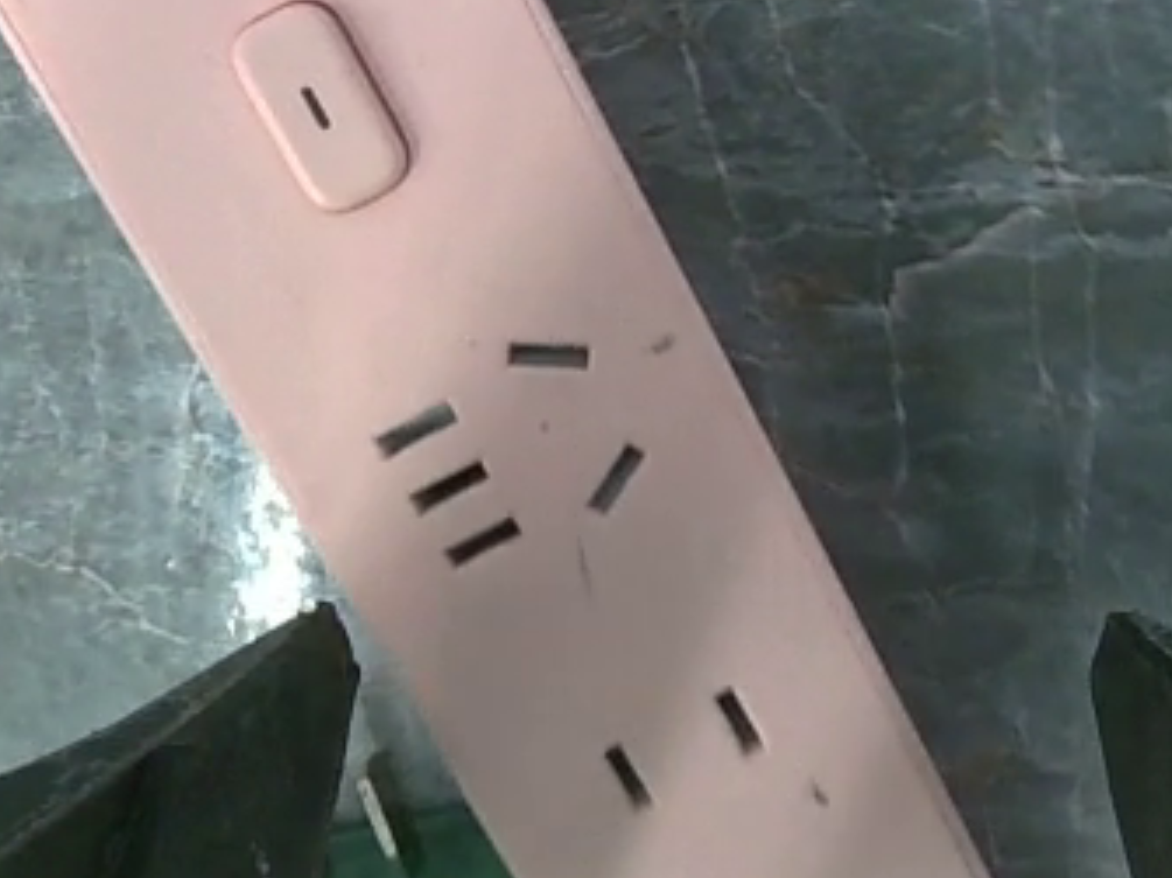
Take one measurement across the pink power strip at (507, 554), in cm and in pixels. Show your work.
Physical span ≈ 4.3 cm
Edge pixels: (370, 626), (756, 426)
Span in the image = √((756 − 370)² + (626 − 426)²) = 435 px
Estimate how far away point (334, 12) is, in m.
0.122
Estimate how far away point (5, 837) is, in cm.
8.9
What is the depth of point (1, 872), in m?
0.083
